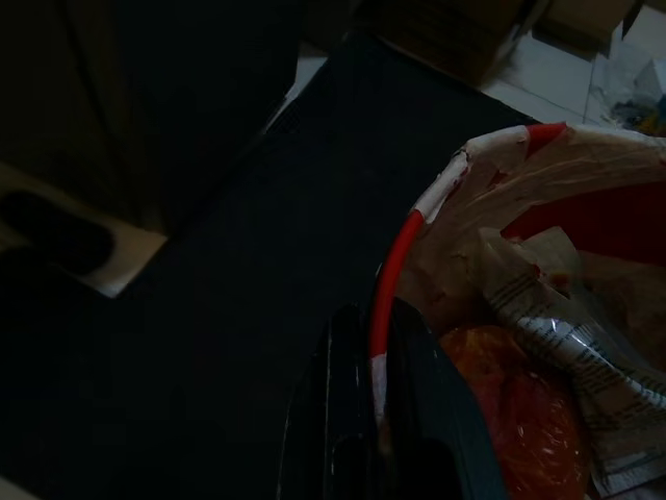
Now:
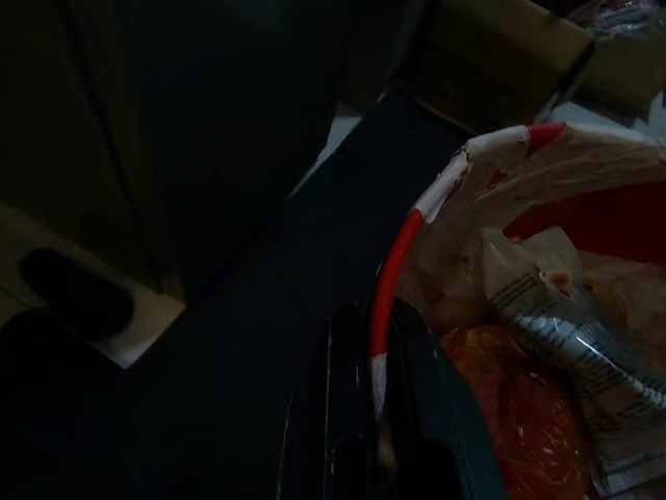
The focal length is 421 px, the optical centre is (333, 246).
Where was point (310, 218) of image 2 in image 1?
[282, 154]
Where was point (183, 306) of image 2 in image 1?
[165, 238]
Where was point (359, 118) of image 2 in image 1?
[324, 58]
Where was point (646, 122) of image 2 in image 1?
[607, 56]
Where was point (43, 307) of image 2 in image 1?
[24, 247]
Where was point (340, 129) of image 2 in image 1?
[306, 70]
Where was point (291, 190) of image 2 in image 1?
[262, 127]
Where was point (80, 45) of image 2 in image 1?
out of view
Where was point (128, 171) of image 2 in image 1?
[95, 84]
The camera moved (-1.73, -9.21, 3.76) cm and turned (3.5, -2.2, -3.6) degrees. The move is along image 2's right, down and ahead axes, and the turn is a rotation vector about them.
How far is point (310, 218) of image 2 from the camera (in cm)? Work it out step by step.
In image 1: (282, 154)
Lens distortion: small
Corrected for the turn = (282, 154) rotated by (-3.5, 2.2, 3.6) degrees = (304, 178)
Shift in y = 178 − 218 = -40 px
Pixels from centre = 178 − 246 = -68 px
Depth = (focal length × move down − pixels from centre × move ahead) ÷ shift = (421 × (-9.21) − (-68) × 3.76) ÷ (-40) = (-3877.41 − (-255.68)) ÷ (-40) = -3621.73 ÷ (-40) = 90.5 cm
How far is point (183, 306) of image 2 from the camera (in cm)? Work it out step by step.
In image 1: (165, 238)
Lens distortion: small
Corrected for the turn = (165, 238) rotated by (-3.5, 2.2, 3.6) degrees = (183, 254)
Shift in y = 254 − 306 = -52 px
Pixels from centre = 254 − 246 = 8 px
Depth = (focal length × move down − pixels from centre × move ahead) ÷ shift = (421 × (-9.21) − 8 × 3.76) ÷ (-52) = (-3877.41 − 30.08) ÷ (-52) = -3907.49 ÷ (-52) = 75.1 cm
